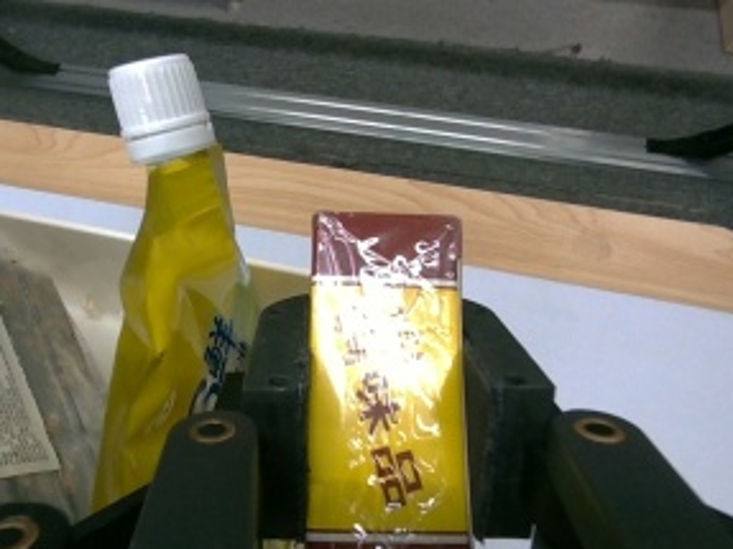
Tell me how wide the white screw cap is.
Answer:
Maybe 1.8 centimeters.
Work out how far the white screw cap is from the camera's viewpoint.
Answer:
The white screw cap sits about 12.1 centimeters away.
